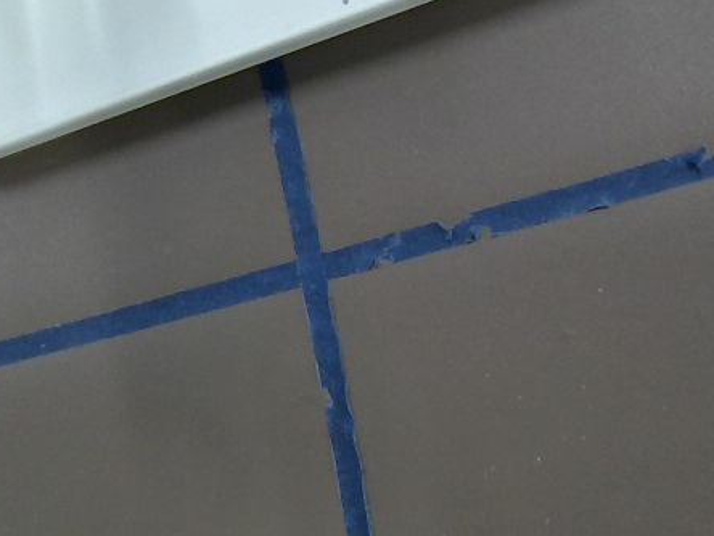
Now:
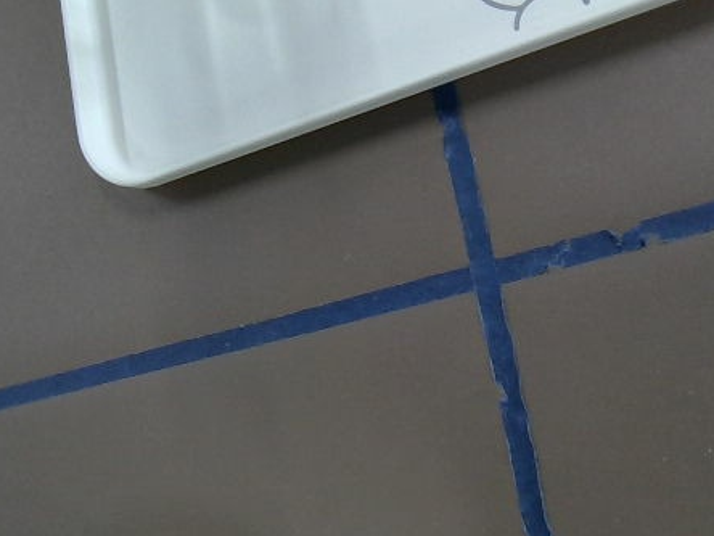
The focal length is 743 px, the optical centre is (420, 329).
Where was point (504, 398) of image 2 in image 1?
[329, 404]
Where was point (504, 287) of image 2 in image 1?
[331, 283]
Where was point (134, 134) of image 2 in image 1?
out of view
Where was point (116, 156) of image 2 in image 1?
out of view
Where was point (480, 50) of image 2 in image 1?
[306, 25]
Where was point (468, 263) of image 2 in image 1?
[294, 257]
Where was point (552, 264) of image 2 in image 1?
[381, 259]
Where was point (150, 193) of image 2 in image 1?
out of view
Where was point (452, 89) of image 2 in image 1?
[280, 67]
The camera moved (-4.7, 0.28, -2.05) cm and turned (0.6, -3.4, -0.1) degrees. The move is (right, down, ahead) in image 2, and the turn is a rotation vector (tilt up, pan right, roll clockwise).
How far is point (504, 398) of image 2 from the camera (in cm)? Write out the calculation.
In image 1: (329, 404)
Lens distortion: small
With the camera's turn undone = (329, 404) rotated by (-0.6, 3.4, 0.1) degrees = (373, 411)
Shift in x = 373 − 504 = -131 px
Pixels from centre = 373 − 420 = -47 px
Depth = (focal length × move right − pixels from centre × move ahead) ÷ shift = (743 × (-4.7) − (-47) × (-2.05)) ÷ (-131) = (-3492.1 − 96.35) ÷ (-131) = -3588.45 ÷ (-131) = 27.4 cm
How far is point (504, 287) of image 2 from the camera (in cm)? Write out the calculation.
In image 1: (331, 283)
Lens distortion: small
With the camera's turn undone = (331, 283) rotated by (-0.6, 3.4, 0.1) degrees = (376, 291)
Shift in x = 376 − 504 = -128 px
Pixels from centre = 376 − 420 = -44 px
Depth = (focal length × move right − pixels from centre × move ahead) ÷ shift = (743 × (-4.7) − (-44) × (-2.05)) ÷ (-128) = (-3492.1 − 90.2) ÷ (-128) = -3582.3 ÷ (-128) = 28.0 cm
